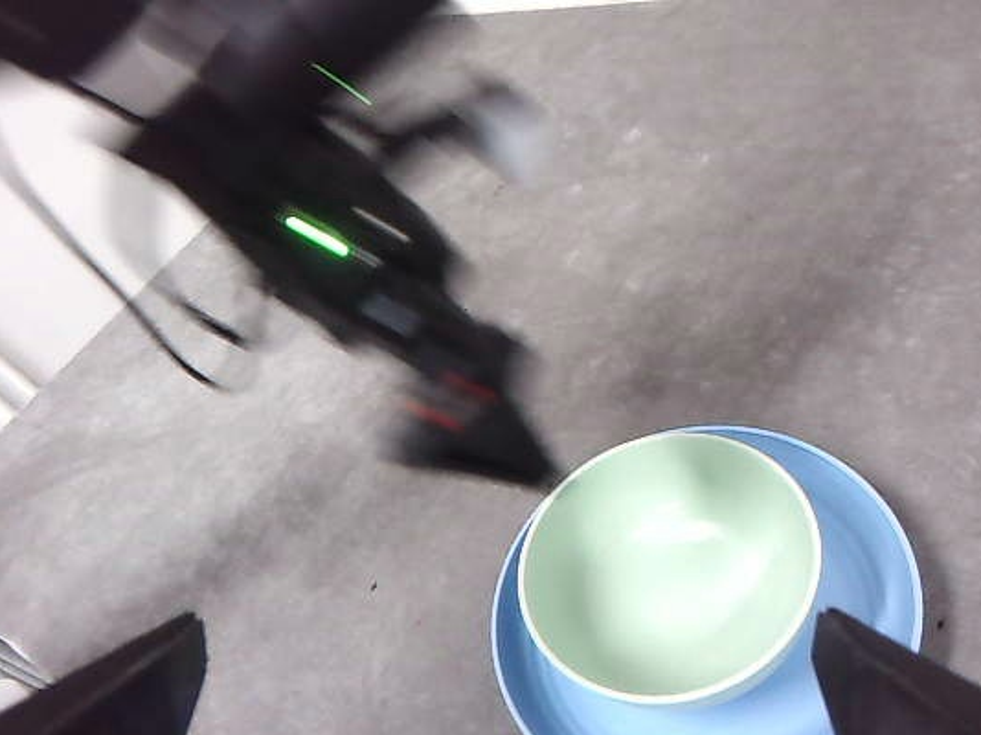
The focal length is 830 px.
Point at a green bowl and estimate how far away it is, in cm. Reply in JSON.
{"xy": [671, 559], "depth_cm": 42.7}
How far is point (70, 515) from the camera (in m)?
0.64
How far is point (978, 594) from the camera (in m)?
0.37
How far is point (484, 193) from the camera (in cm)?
70.9
